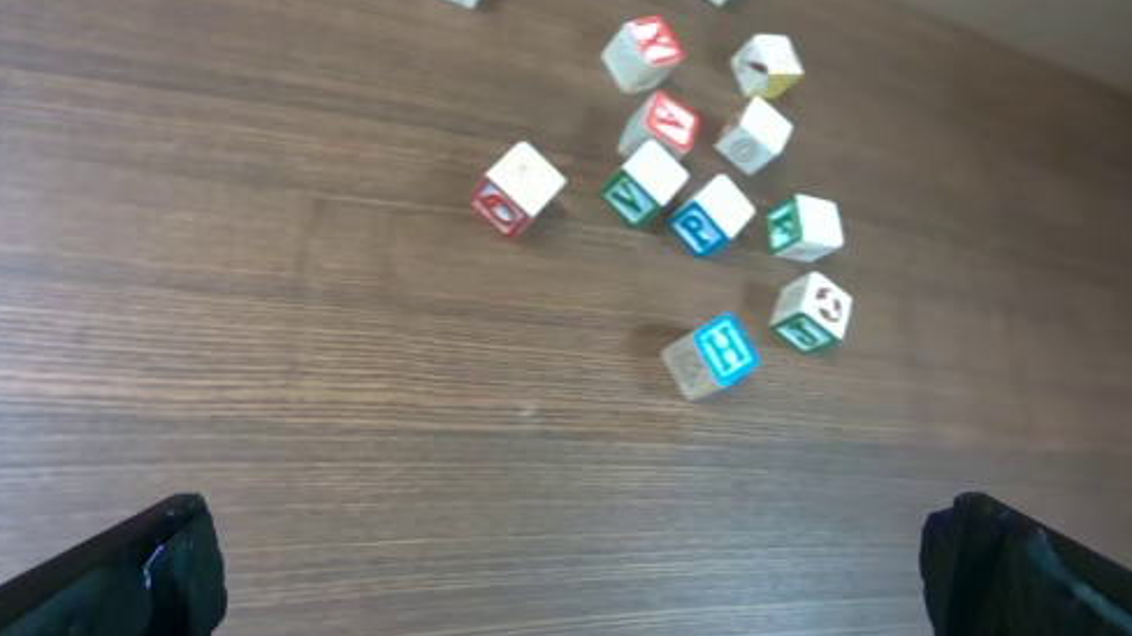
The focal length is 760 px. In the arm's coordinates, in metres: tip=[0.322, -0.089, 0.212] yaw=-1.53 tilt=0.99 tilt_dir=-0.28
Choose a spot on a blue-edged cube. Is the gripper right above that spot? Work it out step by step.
Blue-edged cube: pixel (713, 356)
Going straight down, the gripper lands at: (311, 600)
Error right in the picture ≈ 0.167 m
Error up in the picture ≈ 0.114 m
Picture right, in the arm's axes = (cos(yaw), sin(yaw)) = (cos(-1.53), sin(-1.53)) = (0.041, -0.999)
Picture up, in the arm's axes = (-sin(yaw), cos(yaw)) = (0.999, 0.041)
Move = error right × picture right + error up × picture up = 0.167 × (0.041, -0.999) + 0.114 × (0.999, 0.041) = (0.121, -0.162) m
Goal = tip + move = (0.322, -0.089) + (0.121, -0.162) = (0.443, -0.251) m
Distance to move = √(0.121² + (-0.162)²) = 0.202 m
Lined up (within 0.02 m)? 0.202 ≥ 0.02, so no
